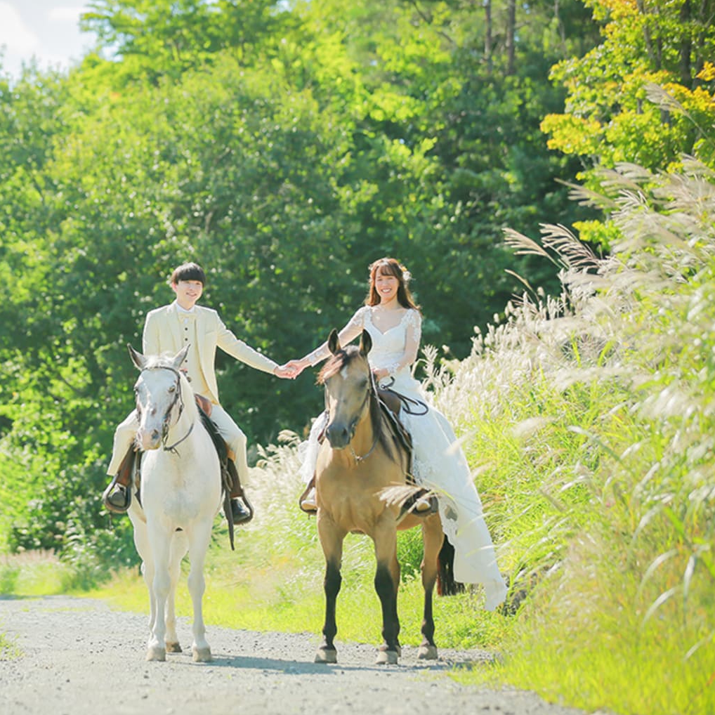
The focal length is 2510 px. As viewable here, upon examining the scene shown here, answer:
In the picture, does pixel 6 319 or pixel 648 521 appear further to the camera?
pixel 6 319

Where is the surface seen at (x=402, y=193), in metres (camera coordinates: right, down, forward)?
(1.26, -4.65, 71.00)

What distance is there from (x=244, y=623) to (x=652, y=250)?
10.8 metres

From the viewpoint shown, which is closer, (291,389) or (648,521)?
(648,521)

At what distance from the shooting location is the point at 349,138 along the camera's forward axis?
69.2 m

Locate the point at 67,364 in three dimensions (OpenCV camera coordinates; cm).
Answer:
(-737, 17, 6356)

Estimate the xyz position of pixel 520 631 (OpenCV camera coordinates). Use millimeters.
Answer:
(1115, 1868, 17109)

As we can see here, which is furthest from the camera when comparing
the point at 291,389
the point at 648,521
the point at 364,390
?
the point at 291,389

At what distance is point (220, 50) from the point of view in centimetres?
7544

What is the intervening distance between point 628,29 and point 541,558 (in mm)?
19138

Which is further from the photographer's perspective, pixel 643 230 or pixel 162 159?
pixel 162 159

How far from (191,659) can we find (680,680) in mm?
7590

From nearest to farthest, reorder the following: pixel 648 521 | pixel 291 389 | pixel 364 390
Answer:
pixel 648 521
pixel 364 390
pixel 291 389

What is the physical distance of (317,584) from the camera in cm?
2925

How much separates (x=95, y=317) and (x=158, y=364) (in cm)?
4042

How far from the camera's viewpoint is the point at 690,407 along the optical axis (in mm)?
12891

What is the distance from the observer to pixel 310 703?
13.5 metres

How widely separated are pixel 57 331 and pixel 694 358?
4700 cm

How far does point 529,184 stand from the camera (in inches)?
2638

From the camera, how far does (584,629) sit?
14.4 metres

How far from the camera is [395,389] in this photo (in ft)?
71.2

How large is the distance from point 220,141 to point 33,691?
4706 centimetres

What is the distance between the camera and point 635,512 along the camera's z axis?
14633 millimetres
